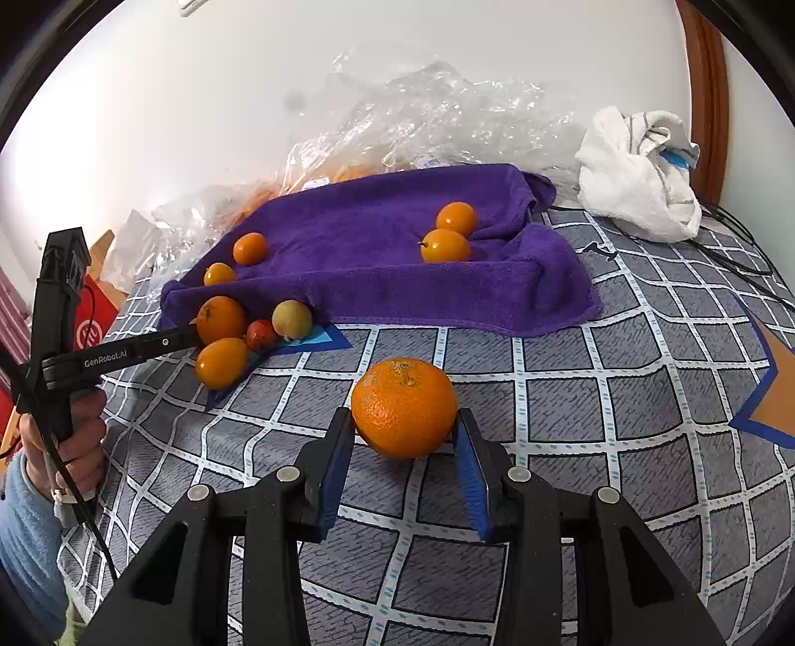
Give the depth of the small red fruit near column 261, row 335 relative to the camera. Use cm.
approximately 19.3 cm
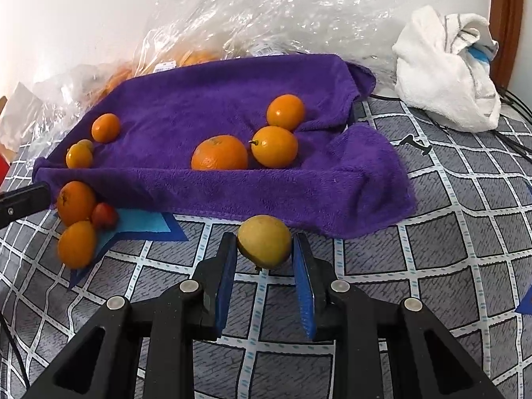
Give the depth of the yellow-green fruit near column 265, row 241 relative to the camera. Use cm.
approximately 10.9 cm
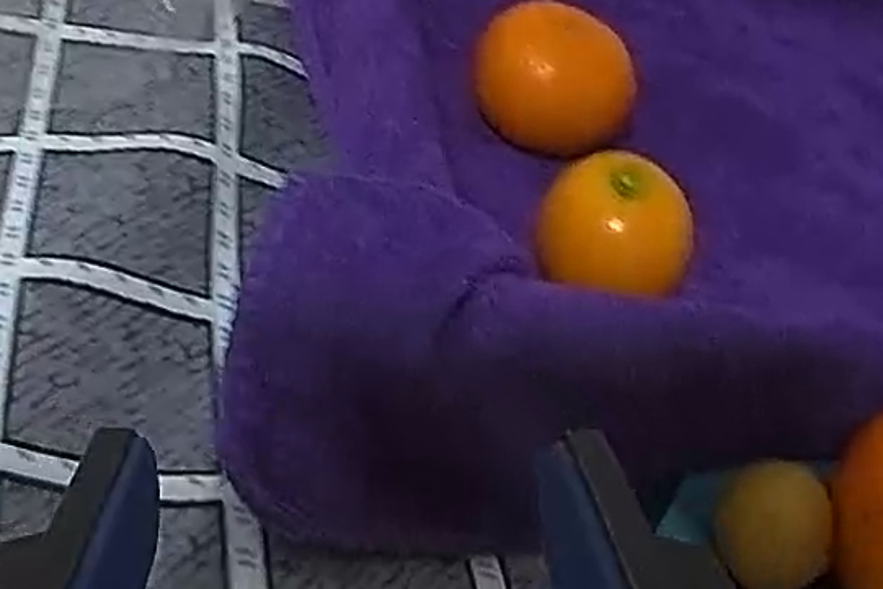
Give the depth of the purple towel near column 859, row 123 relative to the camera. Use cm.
approximately 30.7 cm
